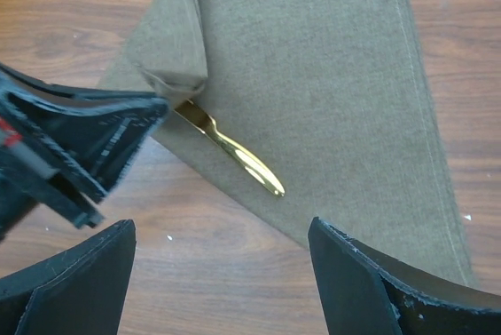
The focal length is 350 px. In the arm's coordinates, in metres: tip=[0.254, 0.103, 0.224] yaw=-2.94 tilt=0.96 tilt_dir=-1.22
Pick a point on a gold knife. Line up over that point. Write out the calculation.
Gold knife: pixel (188, 110)
Where the gripper would land: (266, 217)
Gap right in the image ≈ -0.081 m
Gap up in the image ≈ 0.113 m
Image right, in the arm's axes = (cos(yaw), sin(yaw)) = (cos(-2.94), sin(-2.94)) = (-0.980, -0.200)
Image up, in the arm's axes = (-sin(yaw), cos(yaw)) = (0.200, -0.980)
Move = gap right × image right + gap up × image up = -0.081 × (-0.980, -0.200) + 0.113 × (0.200, -0.980) = (0.102, -0.095) m
New position = tip + move = (0.254, 0.103) + (0.102, -0.095) = (0.356, 0.008) m
Length of the move = √(0.102² + (-0.095)²) = 0.139 m
Already lined up (within 0.02 m)? 0.139 ≥ 0.02, so no
